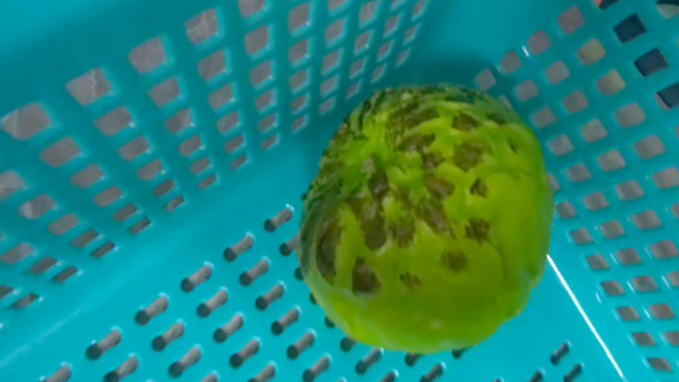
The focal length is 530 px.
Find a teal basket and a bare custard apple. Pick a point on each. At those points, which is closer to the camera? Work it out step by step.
Teal basket: pixel (125, 92), depth ~ 10.0 cm
Bare custard apple: pixel (426, 204), depth ~ 12.6 cm
Depths: 10.0 < 12.6
Closer to the camera: teal basket
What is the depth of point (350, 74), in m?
0.160
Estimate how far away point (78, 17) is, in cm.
7.9
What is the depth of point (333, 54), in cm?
14.3
